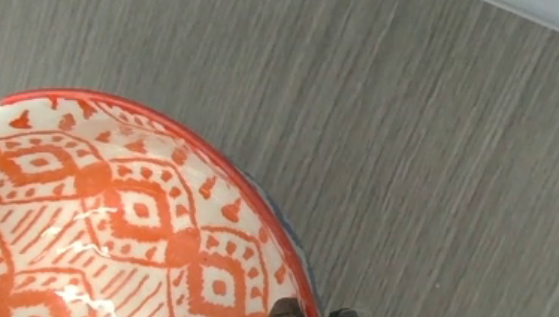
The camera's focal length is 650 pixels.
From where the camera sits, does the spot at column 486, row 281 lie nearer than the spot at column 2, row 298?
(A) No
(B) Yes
(A)

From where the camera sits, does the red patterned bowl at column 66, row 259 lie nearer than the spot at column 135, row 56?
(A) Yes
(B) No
(A)

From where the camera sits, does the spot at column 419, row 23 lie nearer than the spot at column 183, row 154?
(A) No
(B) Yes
(A)

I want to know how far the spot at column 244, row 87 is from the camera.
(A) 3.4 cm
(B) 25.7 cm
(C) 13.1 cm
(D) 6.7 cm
(B)

